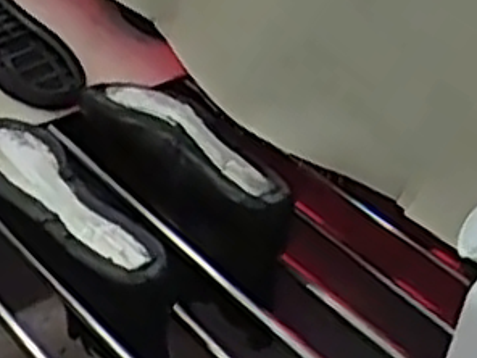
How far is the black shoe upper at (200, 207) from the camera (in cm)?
86.0
